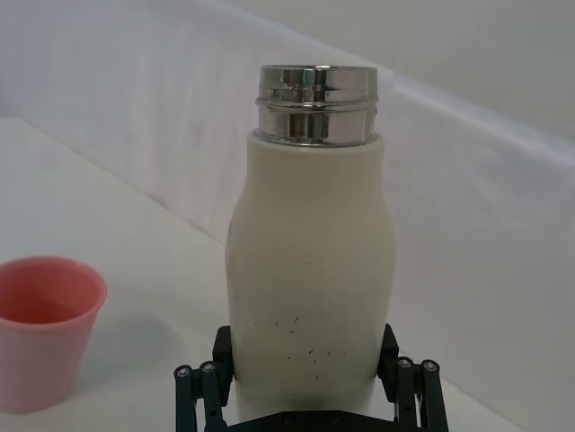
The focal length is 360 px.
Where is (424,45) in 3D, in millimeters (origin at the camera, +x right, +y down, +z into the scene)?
(146, -191, 382)

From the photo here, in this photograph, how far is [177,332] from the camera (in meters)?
0.34

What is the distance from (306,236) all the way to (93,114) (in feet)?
1.90

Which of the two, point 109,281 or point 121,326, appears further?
point 109,281

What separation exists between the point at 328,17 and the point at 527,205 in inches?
11.85

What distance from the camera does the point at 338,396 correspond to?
0.14 metres

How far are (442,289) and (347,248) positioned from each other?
1.135 feet

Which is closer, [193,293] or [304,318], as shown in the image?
[304,318]

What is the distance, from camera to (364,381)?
0.14 meters

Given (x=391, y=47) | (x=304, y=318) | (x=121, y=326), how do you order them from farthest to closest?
1. (x=391, y=47)
2. (x=121, y=326)
3. (x=304, y=318)

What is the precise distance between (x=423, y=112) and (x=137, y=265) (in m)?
0.36

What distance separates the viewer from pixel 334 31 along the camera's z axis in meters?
0.41

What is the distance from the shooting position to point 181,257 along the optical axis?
455 millimetres

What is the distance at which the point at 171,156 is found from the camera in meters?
0.52

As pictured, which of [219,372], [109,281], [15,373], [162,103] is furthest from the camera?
[162,103]

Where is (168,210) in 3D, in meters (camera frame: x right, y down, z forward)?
(-0.189, -0.018, 0.549)

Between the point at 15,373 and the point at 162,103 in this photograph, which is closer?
the point at 15,373

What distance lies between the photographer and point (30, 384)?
0.22 meters

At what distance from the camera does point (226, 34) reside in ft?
1.45

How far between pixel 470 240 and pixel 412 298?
3.80 inches

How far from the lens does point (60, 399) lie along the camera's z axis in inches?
9.61

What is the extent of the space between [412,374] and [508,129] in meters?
0.32

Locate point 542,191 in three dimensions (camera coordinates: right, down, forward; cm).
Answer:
(25.2, -3.0, 35.0)
